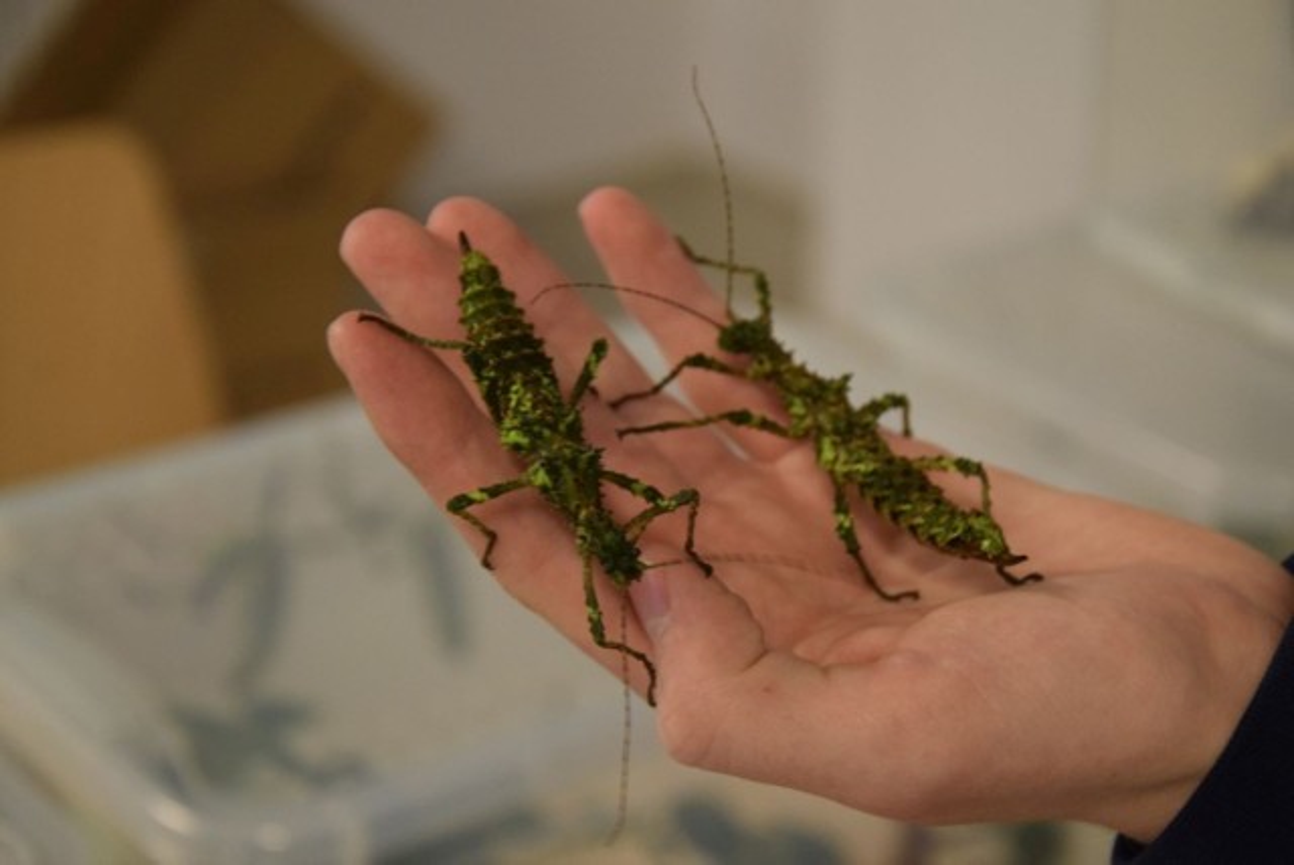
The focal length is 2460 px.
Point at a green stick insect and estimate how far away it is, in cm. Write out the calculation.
Pixel: (838, 431)
Endpoints: (680, 241), (1020, 585)
Size in the image = sqrt((1020 - 680)**2 + (585 - 241)**2) = 484 px
Physical size ~ 8.3 cm
Depth = focal length * physical size / size in the image = 2460 * 8.3 / 484 = 42.2 cm
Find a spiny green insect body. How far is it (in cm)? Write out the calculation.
Pixel: (548, 441)
Endpoints: (459, 235), (654, 700)
Size in the image = sqrt((654 - 459)**2 + (700 - 235)**2) = 504 px
Physical size ~ 8.0 cm
Depth = focal length * physical size / size in the image = 2460 * 8.0 / 504 = 39.0 cm
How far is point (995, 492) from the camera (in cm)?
41.5
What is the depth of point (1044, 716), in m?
0.35
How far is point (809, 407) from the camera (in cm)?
43.7
